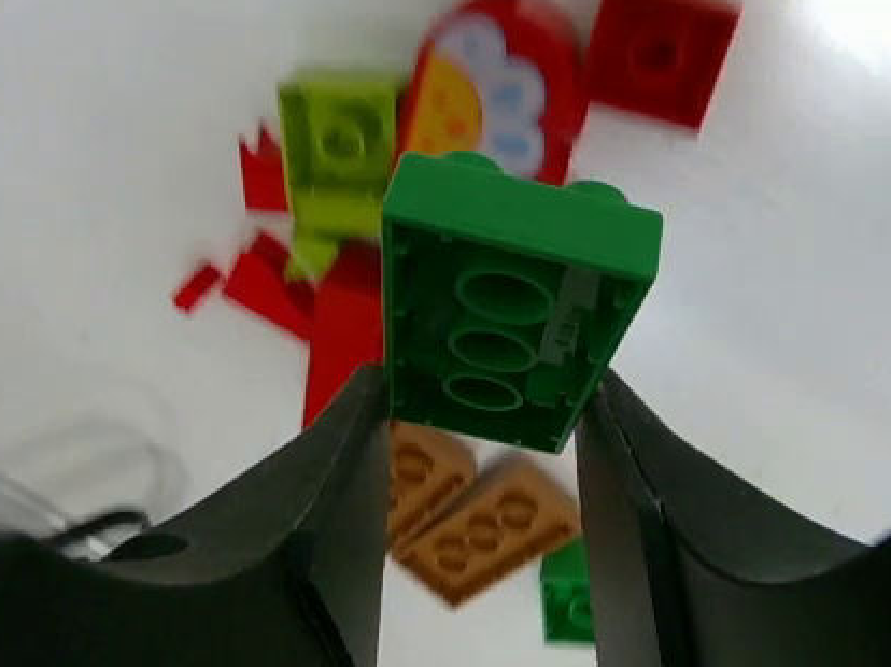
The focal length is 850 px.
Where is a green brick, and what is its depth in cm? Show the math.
Position in the image: (517, 276)
Endpoints: (386, 274), (625, 330)
Size in pixels = √((625 - 386)² + (330 - 274)²) = 245 px
True size ≈ 3.0 cm
Depth = focal length × true size / size in pixels = 850 × 3.0 / 245 = 10.4 cm
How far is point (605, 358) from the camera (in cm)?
11.3
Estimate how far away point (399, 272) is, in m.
0.105
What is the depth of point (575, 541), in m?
0.287
